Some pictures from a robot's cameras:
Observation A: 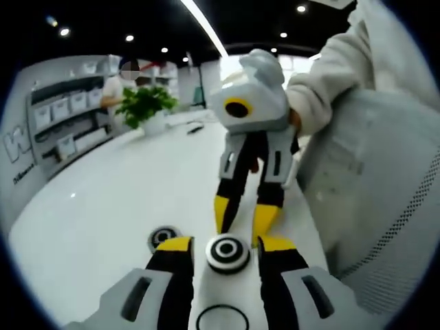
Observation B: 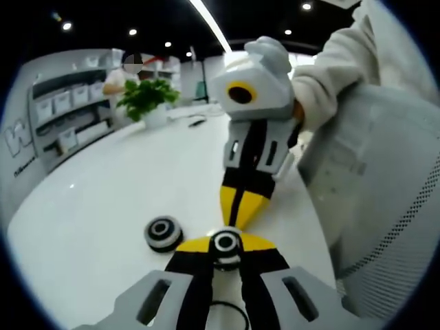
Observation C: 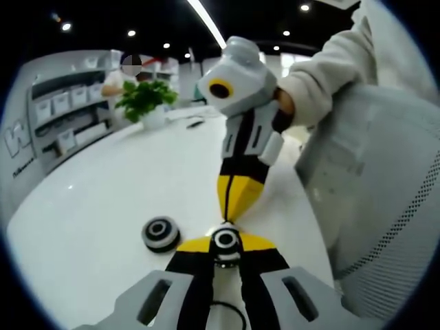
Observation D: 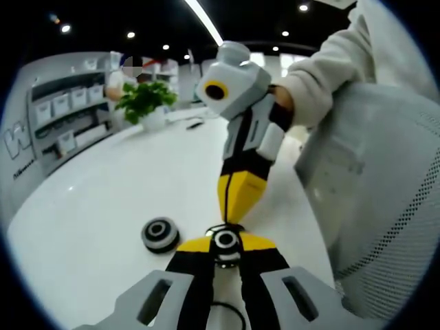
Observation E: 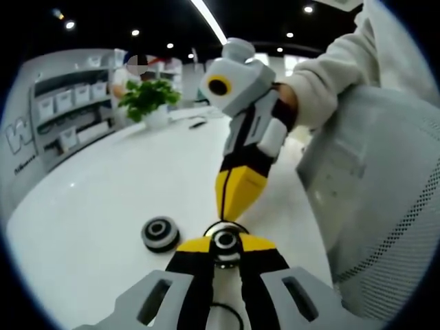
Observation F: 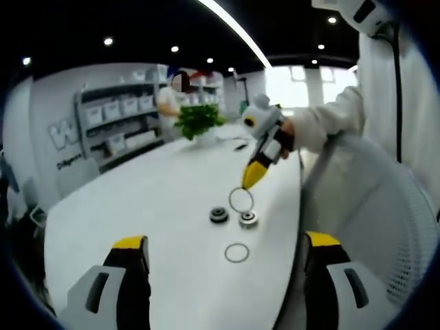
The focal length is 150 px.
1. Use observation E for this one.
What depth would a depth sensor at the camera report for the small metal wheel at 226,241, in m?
0.12 m.
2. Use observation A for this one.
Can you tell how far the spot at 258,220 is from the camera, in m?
0.13 m.
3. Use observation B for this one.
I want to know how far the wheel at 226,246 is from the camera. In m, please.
0.12 m.
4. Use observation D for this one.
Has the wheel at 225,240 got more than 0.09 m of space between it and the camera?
Yes.
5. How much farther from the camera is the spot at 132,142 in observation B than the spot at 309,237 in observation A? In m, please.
0.42 m.
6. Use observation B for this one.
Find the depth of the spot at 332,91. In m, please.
0.16 m.
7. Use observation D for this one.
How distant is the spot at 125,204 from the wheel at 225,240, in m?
0.18 m.
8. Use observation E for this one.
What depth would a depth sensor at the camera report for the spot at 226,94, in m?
0.15 m.
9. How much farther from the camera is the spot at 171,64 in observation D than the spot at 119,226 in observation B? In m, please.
3.33 m.
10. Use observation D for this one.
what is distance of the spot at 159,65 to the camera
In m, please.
2.77 m.
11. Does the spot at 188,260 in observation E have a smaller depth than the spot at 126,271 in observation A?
Yes.
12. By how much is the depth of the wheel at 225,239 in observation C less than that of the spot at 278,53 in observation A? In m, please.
3.50 m.
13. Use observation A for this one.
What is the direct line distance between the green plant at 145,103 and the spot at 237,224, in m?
0.72 m.
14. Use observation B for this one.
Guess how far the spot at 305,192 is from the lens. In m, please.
0.19 m.
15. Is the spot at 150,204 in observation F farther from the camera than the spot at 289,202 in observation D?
Yes.
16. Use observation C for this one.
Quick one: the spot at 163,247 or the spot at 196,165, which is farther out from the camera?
The spot at 196,165.
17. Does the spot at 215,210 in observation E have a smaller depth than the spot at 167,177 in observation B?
Yes.
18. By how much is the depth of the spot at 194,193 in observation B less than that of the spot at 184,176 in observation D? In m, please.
0.05 m.
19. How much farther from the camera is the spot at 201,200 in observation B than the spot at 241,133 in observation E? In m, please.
0.04 m.
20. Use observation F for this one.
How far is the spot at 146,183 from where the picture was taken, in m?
0.57 m.
